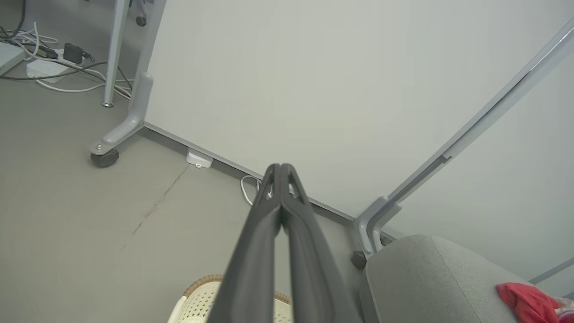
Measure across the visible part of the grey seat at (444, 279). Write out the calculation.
True size ≈ 47.1 cm
Edges: (363, 279), (522, 279)
Apparent size = 522 - 363 = 159 px
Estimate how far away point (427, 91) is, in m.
0.67
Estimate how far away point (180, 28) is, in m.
0.59
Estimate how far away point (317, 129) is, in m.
0.74
